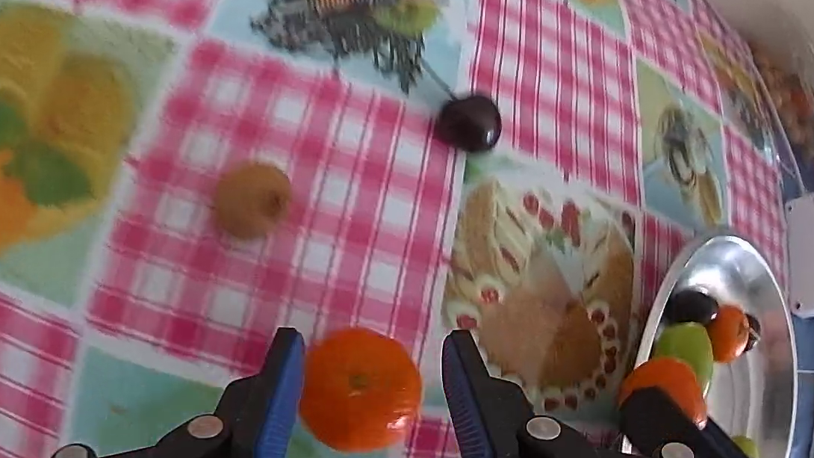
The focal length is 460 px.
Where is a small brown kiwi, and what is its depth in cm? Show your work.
Pixel: (250, 204)
Endpoints: (213, 200), (290, 200)
Size in the image = 290 − 213 = 77 px
True size ≈ 2.5 cm
Depth = focal length × true size ÷ size in the image = 460 × 2.5 ÷ 77 = 14.9 cm
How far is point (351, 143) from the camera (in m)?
0.179
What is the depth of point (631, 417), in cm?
11.4
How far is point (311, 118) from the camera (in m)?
0.176
